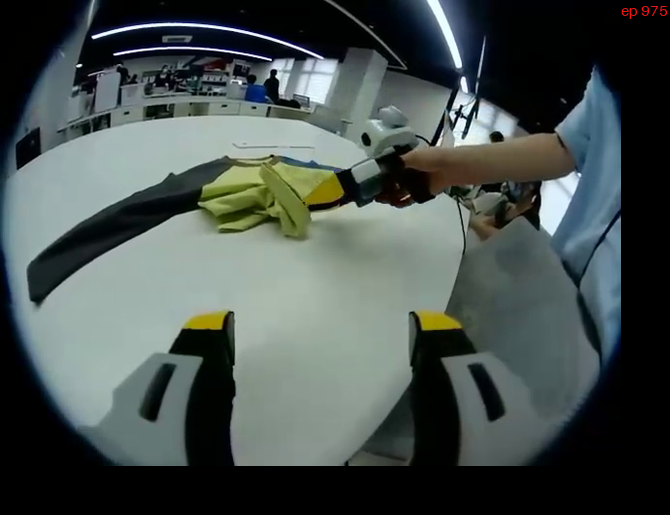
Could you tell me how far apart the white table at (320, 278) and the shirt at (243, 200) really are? 13.2 cm.
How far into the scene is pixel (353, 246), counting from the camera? 27.6 cm.
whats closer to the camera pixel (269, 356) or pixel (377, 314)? Pixel (269, 356).
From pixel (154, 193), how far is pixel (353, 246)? 30.3 cm.
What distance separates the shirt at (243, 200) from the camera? 24.0 cm.
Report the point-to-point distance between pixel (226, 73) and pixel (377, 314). 678.1 cm.
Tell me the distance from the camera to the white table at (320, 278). 21.4 cm.
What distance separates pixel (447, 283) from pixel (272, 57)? 763.1 cm.
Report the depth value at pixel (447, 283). 26.2 cm.
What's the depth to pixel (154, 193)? 22.6 cm.
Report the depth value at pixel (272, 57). 491.2 cm.
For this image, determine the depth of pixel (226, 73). 425.3 cm.
